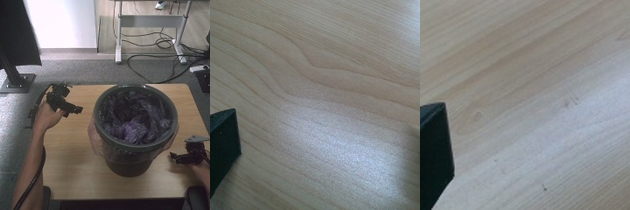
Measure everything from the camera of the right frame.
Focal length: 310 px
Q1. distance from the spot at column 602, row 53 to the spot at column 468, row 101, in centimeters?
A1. 13.8 centimeters.

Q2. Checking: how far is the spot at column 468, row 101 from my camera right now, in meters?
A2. 0.308 meters.

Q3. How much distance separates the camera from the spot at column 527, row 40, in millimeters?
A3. 320 millimeters.

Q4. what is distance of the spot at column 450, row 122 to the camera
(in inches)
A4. 11.9 inches.

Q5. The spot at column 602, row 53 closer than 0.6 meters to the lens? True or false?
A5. True.

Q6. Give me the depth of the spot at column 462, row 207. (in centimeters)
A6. 27.7 centimeters.

